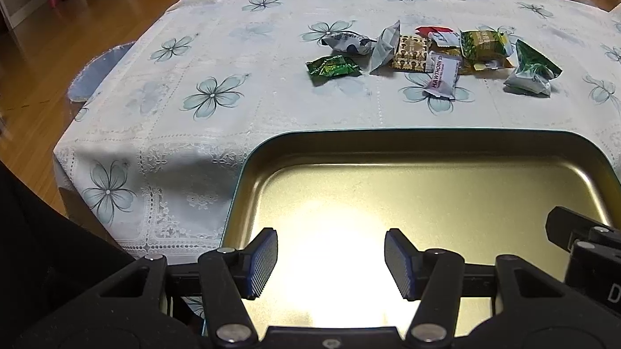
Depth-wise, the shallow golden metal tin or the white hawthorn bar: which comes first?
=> shallow golden metal tin
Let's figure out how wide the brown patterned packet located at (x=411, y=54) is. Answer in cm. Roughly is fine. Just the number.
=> 4
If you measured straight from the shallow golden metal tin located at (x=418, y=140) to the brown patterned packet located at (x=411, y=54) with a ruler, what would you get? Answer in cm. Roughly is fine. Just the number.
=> 15
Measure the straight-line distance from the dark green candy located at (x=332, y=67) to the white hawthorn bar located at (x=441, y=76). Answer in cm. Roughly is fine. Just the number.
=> 12
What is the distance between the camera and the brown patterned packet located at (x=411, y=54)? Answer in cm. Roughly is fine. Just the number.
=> 37
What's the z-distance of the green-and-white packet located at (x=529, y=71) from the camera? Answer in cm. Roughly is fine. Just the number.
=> 33
